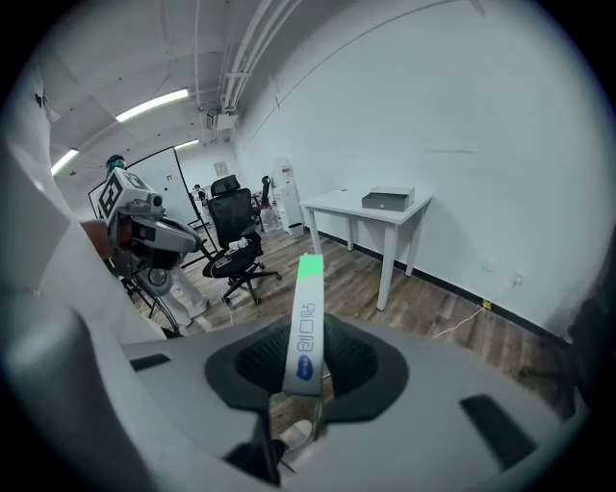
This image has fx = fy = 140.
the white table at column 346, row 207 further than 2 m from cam no
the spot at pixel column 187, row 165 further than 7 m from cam no
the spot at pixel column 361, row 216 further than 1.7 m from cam no
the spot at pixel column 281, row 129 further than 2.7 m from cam no
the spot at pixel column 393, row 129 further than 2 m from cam no
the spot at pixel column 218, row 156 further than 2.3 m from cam yes
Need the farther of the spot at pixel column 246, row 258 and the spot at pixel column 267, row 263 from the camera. the spot at pixel column 267, row 263
